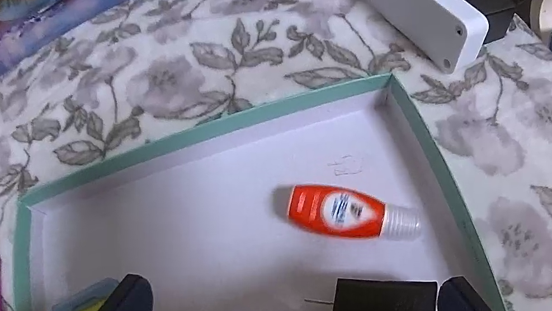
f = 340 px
[INFO] the orange bottle_width: 0.024 m
[INFO] depth of the orange bottle: 0.180 m
